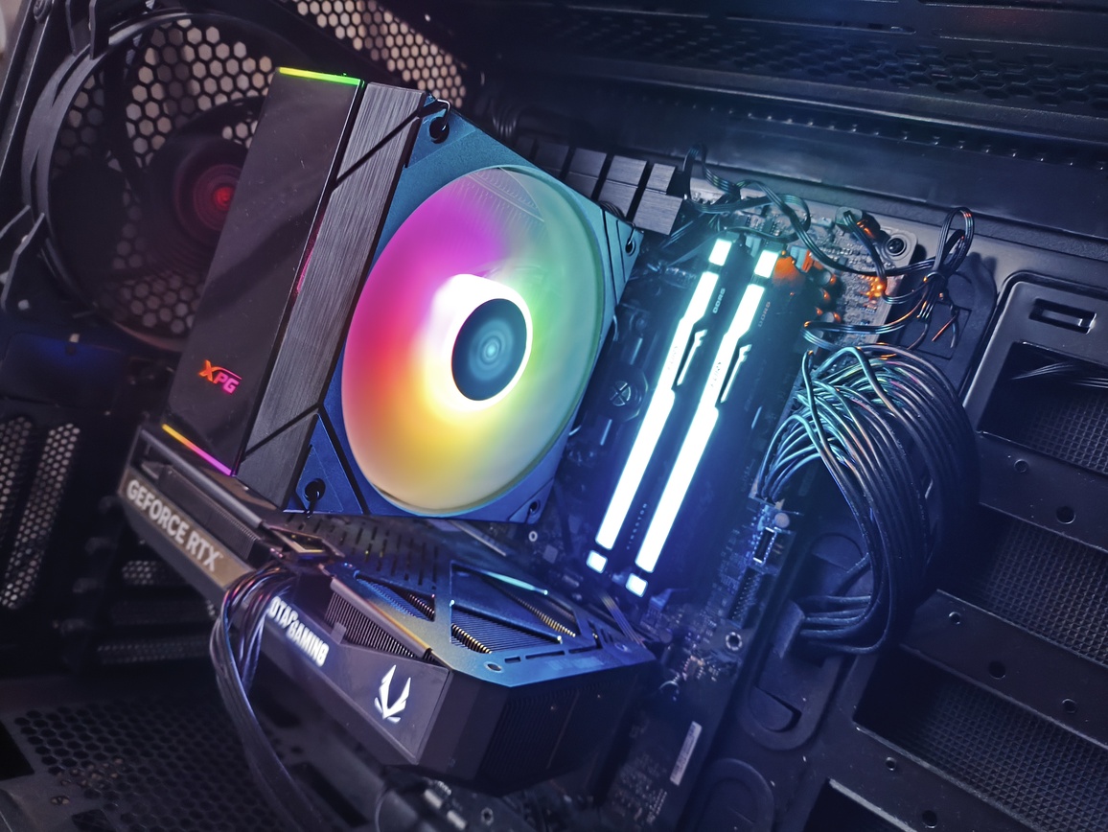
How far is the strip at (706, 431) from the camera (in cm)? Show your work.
Edges: (770, 249), (644, 573)
Real size ≈ 12.1 cm
Apparent size = √((770 - 644)² + (573 - 249)²) = 348 px
Focal length ≈ 800 px
Distance from the camera = focal length × real size / apparent size = 800 × 12.1 / 348 = 27.8 cm
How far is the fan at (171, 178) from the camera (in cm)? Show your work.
Edges: (227, 16), (95, 312)
Real size ≈ 12.4 cm
Apparent size = √((227 - 95)² + (312 - 16)²) = 324 px
Distance from the camera = focal length × real size / apparent size = 800 × 12.4 / 324 = 30.6 cm
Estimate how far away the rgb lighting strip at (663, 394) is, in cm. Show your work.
Edges: (712, 271), (605, 549)
Real size ≈ 10.8 cm
Apparent size = √((712 - 605)² + (549 - 271)²) = 298 px
Distance from the camera = focal length × real size / apparent size = 800 × 10.8 / 298 = 29.0 cm
